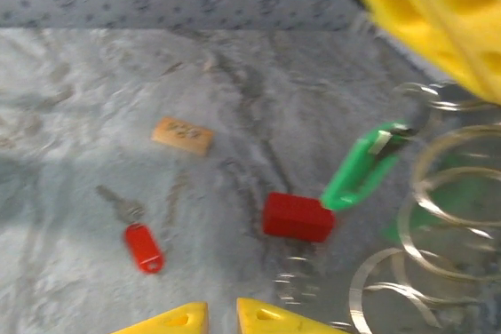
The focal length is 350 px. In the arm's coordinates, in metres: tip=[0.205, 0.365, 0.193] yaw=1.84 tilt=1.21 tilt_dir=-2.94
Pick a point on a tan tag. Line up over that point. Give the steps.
Tan tag: at (183, 135)
Where the gripper would land: below the picture
Error right in the picture ≈ -0.013 m
Error up in the picture ≈ 0.263 m
Picture right, in the arm's axes = (cos(yaw), sin(yaw)) = (cos(1.84), sin(1.84)) = (-0.266, 0.964)
Picture up, in the arm's axes = (-sin(yaw), cos(yaw)) = (-0.964, -0.266)
Move = error right * picture right + error up * picture up = -0.013 * (-0.266, 0.964) + 0.263 * (-0.964, -0.266) = (-0.250, -0.082) m
Target = tip + move = (0.205, 0.365) + (-0.250, -0.082) = (-0.045, 0.283) m
Distance to move = sqrt((-0.250)^2 + (-0.082)^2) = 0.263 m
Lined up to begin with (within 0.02 m)? 0.263 >= 0.02, so no
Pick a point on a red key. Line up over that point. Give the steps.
Red key: at (140, 243)
Where the gripper would land: below the picture
Error right in the picture ≈ -0.039 m
Error up in the picture ≈ 0.129 m
Picture right, in the arm's axes = (cos(yaw), sin(yaw)) = (cos(1.84), sin(1.84)) = (-0.266, 0.964)
Picture up, in the arm's axes = (-sin(yaw), cos(yaw)) = (-0.964, -0.266)
Move = error right * picture right + error up * picture up = -0.039 * (-0.266, 0.964) + 0.129 * (-0.964, -0.266) = (-0.114, -0.072) m
Target = tip + move = (0.205, 0.365) + (-0.114, -0.072) = (0.091, 0.293) m
Distance to move = sqrt((-0.114)^2 + (-0.072)^2) = 0.135 m
Lined up to begin with (within 0.02 m)? 0.135 >= 0.02, so no
